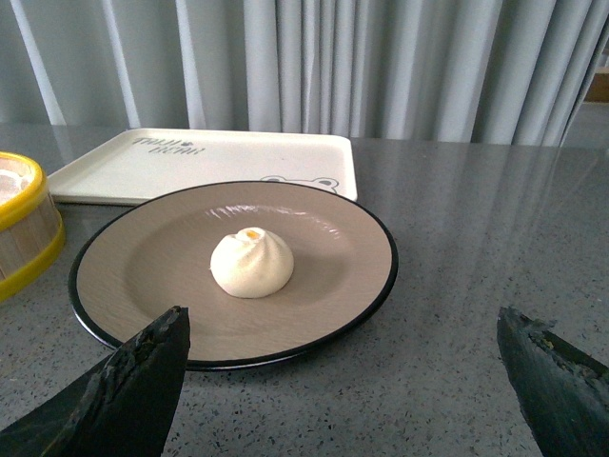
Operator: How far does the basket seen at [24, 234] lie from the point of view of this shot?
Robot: Roughly 30.2 centimeters.
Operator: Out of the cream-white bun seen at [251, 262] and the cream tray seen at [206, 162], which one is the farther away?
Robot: The more distant is the cream tray.
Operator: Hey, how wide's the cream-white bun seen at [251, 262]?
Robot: Approximately 5.8 centimeters.
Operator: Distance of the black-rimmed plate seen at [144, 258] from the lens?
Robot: Roughly 28.7 centimeters.
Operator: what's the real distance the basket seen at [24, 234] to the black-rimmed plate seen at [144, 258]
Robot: About 10.6 centimeters.
